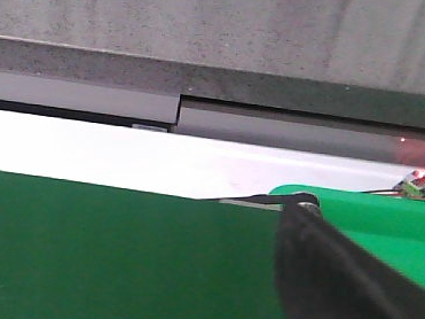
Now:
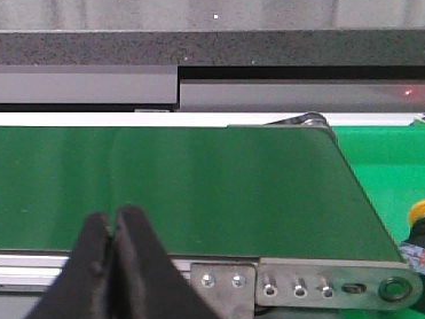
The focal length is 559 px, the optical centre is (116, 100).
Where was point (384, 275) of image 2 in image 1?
out of view
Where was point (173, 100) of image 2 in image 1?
[172, 120]
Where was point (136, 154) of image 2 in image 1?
[129, 229]
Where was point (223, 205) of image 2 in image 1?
[206, 316]
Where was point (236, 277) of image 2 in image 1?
out of view
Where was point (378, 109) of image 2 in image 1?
[371, 157]
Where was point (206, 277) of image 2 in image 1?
out of view
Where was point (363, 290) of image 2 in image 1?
out of view
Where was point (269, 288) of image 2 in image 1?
out of view
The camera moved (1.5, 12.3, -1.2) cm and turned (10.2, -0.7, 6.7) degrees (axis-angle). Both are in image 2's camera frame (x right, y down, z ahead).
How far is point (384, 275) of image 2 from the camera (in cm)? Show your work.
Same point in image 1: out of view, so can't triangulate
Estimated depth ~ 27.9 cm
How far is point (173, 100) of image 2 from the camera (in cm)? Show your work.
Same point in image 1: (172, 120)
Lens distortion: small
Without the rotation = (172, 120) rotated by (-10.2, 0.7, -6.7) degrees = (188, 214)
Shift in y = 214 - 100 = 114 px
Pixels from centre = 214 - 100 = 114 px
Depth = (focal length * move down - pixels from centre * move ahead) / shift = (559 * 12.3 - 114 * (-1.2)) / 114 = (6875.7 - (-136.8)) / 114 = 7012.5 / 114 = 61.5 cm
